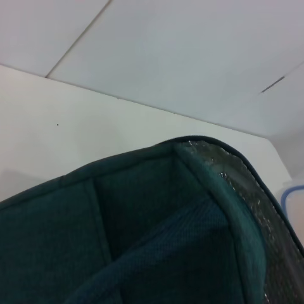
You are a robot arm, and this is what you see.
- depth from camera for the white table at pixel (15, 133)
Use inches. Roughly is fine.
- about 15 in
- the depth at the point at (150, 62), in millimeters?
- about 507 mm
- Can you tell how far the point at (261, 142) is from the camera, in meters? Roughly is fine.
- about 0.88 m
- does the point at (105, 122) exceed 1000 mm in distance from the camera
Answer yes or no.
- no
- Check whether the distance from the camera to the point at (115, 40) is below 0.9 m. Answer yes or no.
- yes
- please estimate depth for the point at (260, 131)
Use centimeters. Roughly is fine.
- about 86 cm
